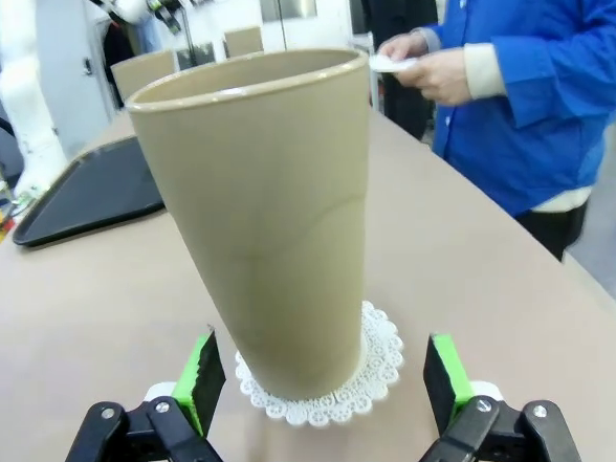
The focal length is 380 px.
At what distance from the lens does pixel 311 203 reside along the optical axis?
0.116m

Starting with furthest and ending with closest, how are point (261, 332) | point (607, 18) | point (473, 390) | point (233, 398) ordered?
1. point (607, 18)
2. point (233, 398)
3. point (261, 332)
4. point (473, 390)

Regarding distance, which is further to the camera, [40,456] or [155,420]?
[40,456]

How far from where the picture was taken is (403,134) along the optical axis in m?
0.489

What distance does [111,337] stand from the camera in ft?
0.807

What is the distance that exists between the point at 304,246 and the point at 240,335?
0.064 m

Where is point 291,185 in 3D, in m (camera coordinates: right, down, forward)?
(-0.005, -0.013, 0.109)

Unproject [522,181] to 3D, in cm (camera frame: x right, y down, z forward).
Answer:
(31.5, -7.4, 49.7)

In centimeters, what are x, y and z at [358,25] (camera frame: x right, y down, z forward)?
(64.3, -268.1, 444.0)

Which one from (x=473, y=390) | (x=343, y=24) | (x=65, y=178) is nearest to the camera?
(x=473, y=390)

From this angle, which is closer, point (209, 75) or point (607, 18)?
point (209, 75)

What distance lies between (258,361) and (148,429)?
8.7cm

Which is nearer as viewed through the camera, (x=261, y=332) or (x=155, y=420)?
(x=155, y=420)

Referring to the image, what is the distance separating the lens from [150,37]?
3576mm

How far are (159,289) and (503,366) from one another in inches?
9.88

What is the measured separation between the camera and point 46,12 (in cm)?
308.3

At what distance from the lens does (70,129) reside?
12.409 feet

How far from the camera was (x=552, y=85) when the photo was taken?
0.379m

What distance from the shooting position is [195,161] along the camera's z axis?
0.104 meters

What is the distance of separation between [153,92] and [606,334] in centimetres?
27.9

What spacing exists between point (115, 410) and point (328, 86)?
0.107 m

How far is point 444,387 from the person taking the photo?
0.351 feet

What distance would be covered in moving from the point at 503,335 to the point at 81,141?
478.7cm
